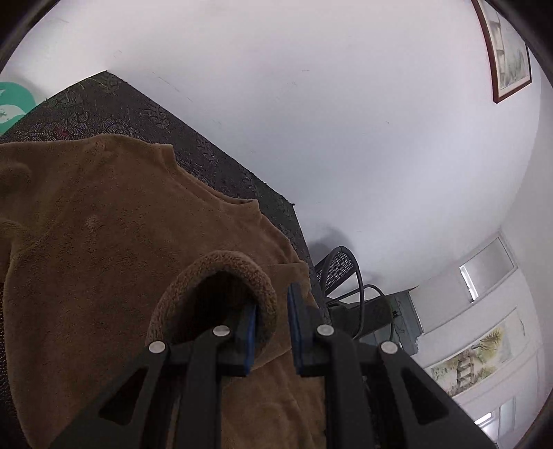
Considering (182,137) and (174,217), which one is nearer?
(174,217)

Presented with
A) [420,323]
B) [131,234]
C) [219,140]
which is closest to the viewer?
[131,234]

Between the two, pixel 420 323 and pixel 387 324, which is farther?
pixel 420 323

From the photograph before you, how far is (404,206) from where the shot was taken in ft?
3.107

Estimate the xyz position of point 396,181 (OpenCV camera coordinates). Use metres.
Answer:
(0.546, -0.239, 0.797)

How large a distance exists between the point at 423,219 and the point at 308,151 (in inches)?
37.90

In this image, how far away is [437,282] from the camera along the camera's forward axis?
7.958ft

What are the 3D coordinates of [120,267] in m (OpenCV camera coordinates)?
(-0.152, 0.031, 0.175)

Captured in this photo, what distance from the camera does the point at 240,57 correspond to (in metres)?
0.368

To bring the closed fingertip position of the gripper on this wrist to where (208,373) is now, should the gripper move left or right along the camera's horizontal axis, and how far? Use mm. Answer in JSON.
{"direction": "left", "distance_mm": 20}

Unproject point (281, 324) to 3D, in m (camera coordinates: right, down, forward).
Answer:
(0.012, 0.110, 0.251)

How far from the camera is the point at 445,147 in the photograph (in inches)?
25.52

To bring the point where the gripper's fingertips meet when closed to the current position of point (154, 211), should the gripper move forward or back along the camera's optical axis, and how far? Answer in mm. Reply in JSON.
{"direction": "forward", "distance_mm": 119}

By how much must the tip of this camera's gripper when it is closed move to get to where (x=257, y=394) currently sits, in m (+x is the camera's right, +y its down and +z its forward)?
(-0.018, 0.168, 0.089)

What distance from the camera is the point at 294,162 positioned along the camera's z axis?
658mm

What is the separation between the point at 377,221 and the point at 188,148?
94.9 cm

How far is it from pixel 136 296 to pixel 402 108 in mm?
818

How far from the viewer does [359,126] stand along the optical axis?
572 millimetres

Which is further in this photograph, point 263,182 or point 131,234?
point 263,182

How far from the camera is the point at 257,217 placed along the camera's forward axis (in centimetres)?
45.9

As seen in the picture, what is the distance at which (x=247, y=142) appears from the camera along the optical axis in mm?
572

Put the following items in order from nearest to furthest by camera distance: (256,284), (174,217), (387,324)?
(256,284) → (174,217) → (387,324)

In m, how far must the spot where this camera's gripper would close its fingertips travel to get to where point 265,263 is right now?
0.269

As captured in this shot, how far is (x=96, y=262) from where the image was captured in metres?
0.153

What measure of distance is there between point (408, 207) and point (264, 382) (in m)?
1.087

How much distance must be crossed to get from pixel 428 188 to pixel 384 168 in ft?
1.259

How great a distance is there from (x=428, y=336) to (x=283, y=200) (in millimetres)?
3160
